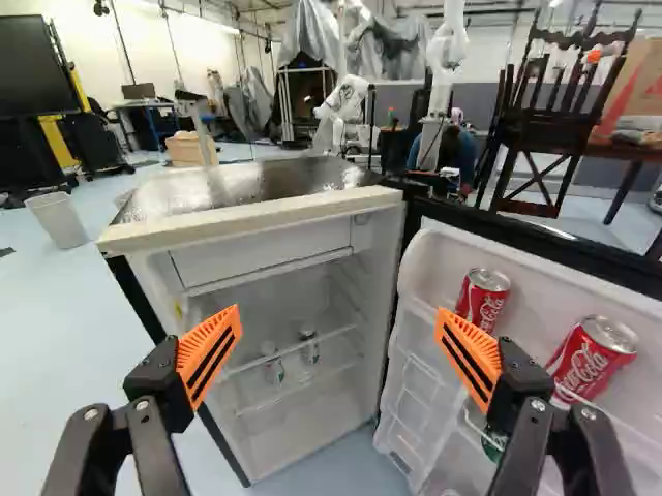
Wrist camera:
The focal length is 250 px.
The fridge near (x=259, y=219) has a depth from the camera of 33.8 centimetres.
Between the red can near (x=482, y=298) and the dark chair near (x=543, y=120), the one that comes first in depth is the red can.
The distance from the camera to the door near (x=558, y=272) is 29.0 centimetres.
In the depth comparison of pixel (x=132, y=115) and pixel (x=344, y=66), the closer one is pixel (x=344, y=66).
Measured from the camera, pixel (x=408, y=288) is 41.7 centimetres away.
